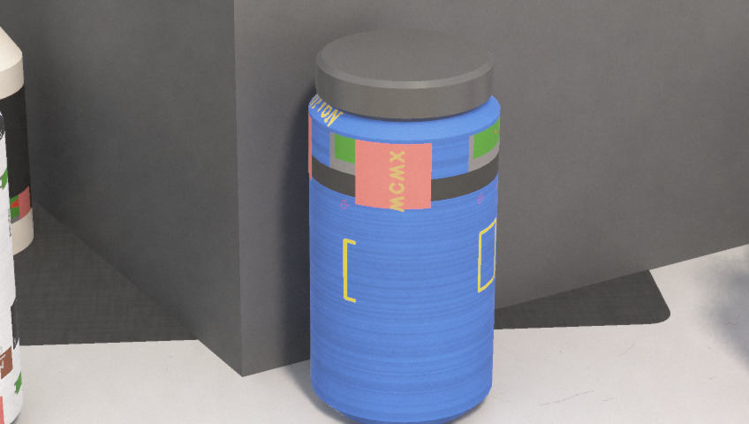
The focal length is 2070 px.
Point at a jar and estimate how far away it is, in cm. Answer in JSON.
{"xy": [403, 225], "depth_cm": 73.3}
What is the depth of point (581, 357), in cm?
82.7
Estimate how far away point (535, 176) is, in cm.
85.4
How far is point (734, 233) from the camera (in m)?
0.926
